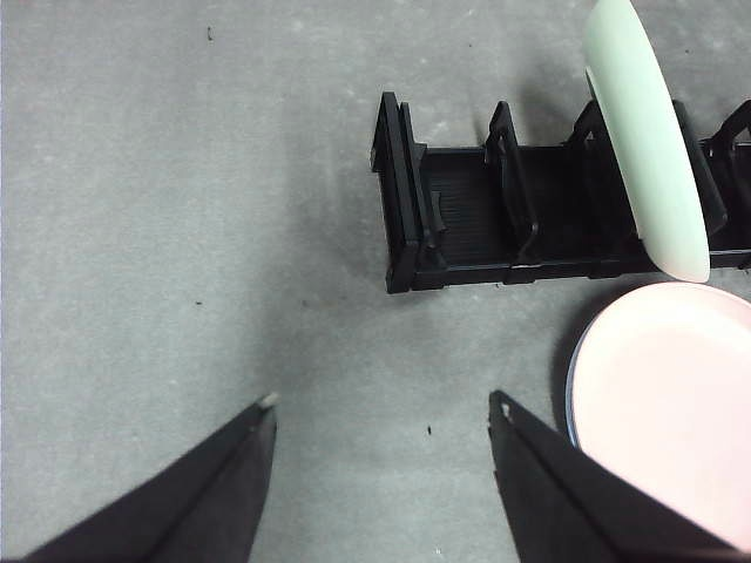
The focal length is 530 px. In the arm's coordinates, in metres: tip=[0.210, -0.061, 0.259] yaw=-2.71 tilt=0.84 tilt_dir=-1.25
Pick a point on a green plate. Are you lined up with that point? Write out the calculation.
Green plate: at (645, 141)
Going straight down, the gripper lands at: (342, 505)
Error right in the image: about 0.150 m
Error up in the image: about 0.169 m
Image right, in the arm's axes = (cos(yaw), sin(yaw)) = (cos(-2.71), sin(-2.71)) = (-0.908, -0.418)
Image up, in the arm's axes = (-sin(yaw), cos(yaw)) = (0.418, -0.908)
Move = error right * image right + error up * image up = 0.150 * (-0.908, -0.418) + 0.169 * (0.418, -0.908) = (-0.066, -0.216) m
Goal = tip + move = (0.210, -0.061) + (-0.066, -0.216) = (0.144, -0.277) m
Distance to move = sqrt((-0.066)^2 + (-0.216)^2) = 0.226 m
Lined up (within 0.02 m)? 0.226 >= 0.02, so no
